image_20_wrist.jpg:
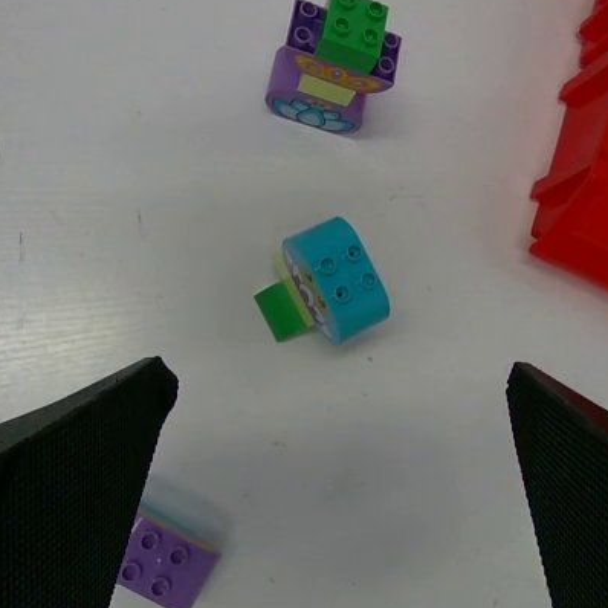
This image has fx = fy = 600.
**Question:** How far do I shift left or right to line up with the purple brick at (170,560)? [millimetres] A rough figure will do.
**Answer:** Left 86 millimetres

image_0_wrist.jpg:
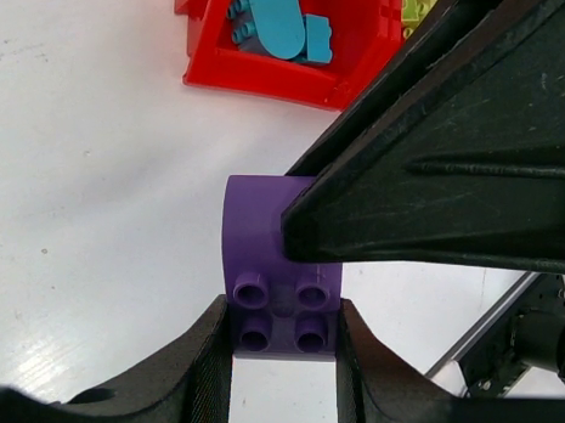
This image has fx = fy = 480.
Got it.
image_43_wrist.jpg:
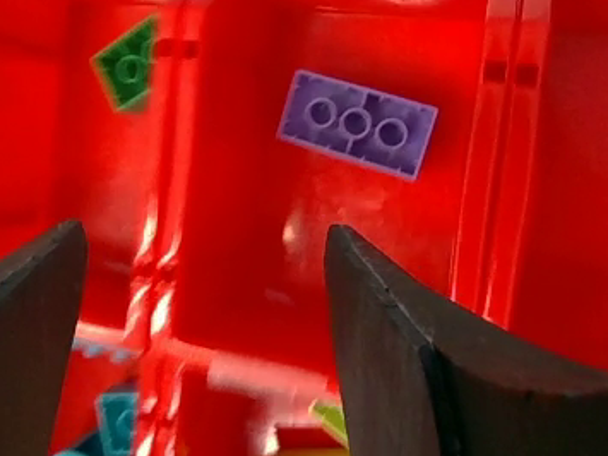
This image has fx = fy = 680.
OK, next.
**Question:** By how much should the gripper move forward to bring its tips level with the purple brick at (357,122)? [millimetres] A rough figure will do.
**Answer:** 118 millimetres

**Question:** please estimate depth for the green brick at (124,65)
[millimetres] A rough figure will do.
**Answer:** 329 millimetres

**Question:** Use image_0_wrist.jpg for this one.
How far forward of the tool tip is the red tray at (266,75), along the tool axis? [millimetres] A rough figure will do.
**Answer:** 204 millimetres

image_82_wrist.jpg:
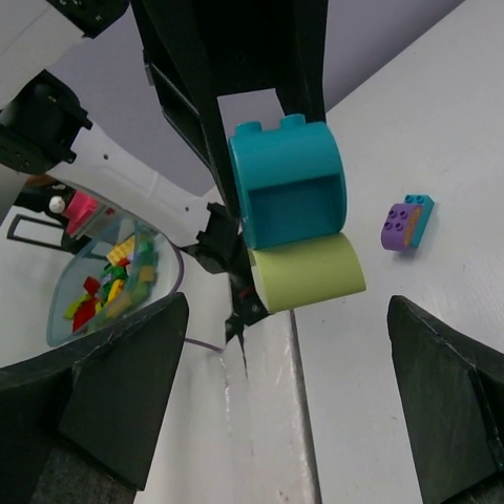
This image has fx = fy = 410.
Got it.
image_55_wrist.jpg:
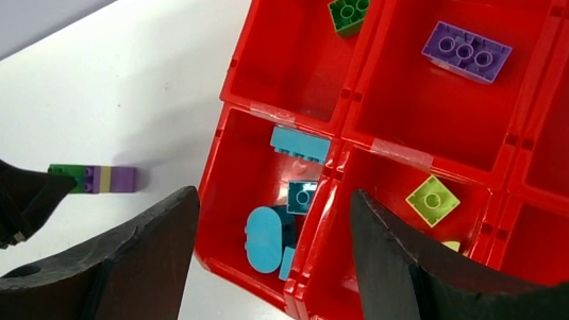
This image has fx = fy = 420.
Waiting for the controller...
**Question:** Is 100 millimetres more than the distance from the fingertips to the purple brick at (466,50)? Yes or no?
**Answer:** No

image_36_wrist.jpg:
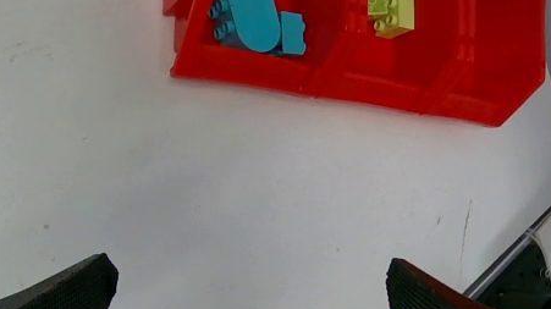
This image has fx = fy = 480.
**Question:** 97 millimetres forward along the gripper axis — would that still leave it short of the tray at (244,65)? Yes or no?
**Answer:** Yes

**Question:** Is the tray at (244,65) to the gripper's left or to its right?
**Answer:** Left

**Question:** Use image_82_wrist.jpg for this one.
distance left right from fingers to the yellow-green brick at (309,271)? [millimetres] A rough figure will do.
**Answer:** Right 8 millimetres

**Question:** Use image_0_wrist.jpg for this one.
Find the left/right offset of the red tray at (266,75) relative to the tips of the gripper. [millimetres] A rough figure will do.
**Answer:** Left 23 millimetres

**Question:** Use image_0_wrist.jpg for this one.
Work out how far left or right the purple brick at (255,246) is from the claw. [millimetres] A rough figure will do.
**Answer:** Left 7 millimetres

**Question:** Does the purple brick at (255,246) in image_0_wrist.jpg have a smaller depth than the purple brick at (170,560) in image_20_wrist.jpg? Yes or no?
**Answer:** Yes

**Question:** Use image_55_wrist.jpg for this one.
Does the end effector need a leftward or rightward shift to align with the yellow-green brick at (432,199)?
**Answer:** Right

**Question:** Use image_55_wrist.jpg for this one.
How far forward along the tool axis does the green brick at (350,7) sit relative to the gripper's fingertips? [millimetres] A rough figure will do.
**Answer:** 266 millimetres

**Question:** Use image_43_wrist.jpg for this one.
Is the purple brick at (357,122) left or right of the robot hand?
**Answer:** Right

